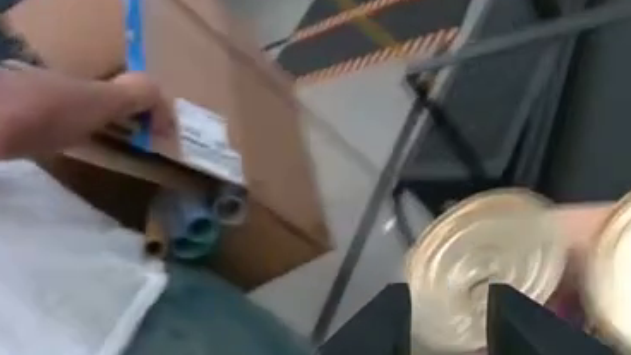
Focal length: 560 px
**what depth is point (371, 163) at
(Unit: m) Leave out the unit.**
2.17

**Does point (311, 50) fall at a range of less than 2.1 m from the camera?**
no

**what is distance of point (487, 261) to the camera
(Unit: m) Leave out the unit.**
0.25

**Please tell me whether point (347, 168) or point (338, 52) is farther from the camera.**
point (338, 52)

**Say the depth of point (333, 201). (Unit: m) Leave out the unit.**
2.18

